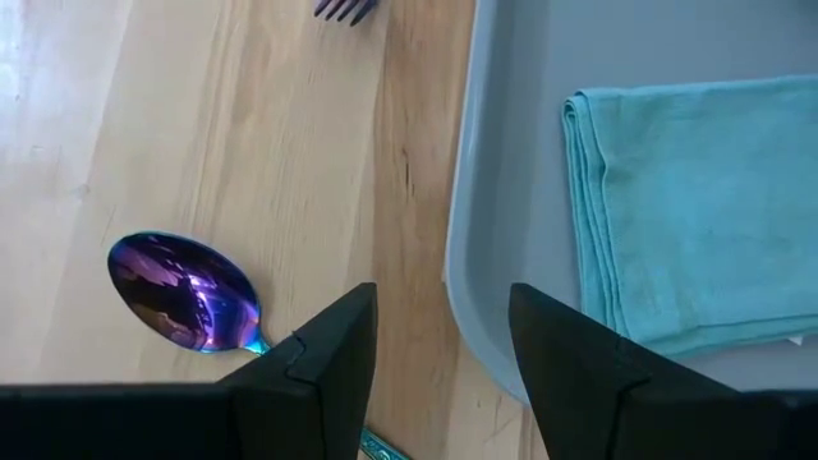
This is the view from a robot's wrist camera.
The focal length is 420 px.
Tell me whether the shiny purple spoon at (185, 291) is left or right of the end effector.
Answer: left
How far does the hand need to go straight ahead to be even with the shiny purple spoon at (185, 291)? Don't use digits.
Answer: five centimetres
